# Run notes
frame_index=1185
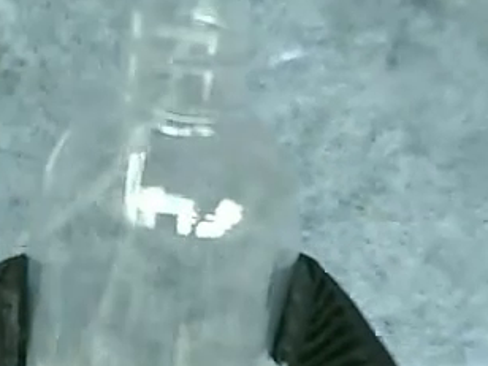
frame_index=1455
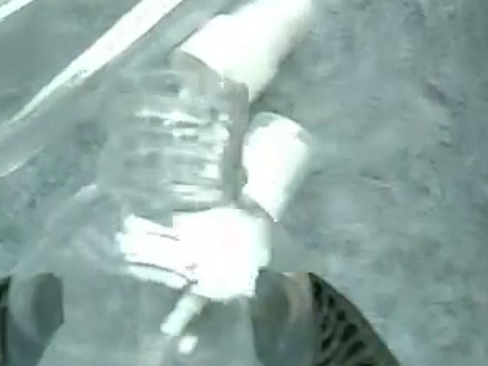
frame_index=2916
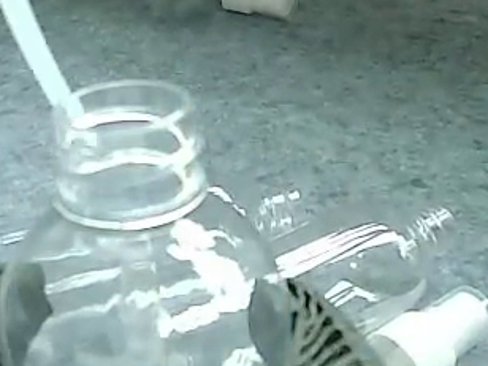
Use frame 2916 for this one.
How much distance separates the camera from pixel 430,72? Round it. 38 cm
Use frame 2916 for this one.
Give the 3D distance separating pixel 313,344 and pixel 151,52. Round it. 31 cm
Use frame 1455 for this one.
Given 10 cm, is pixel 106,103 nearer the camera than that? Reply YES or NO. NO
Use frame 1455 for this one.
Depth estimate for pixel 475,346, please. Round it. 17 cm
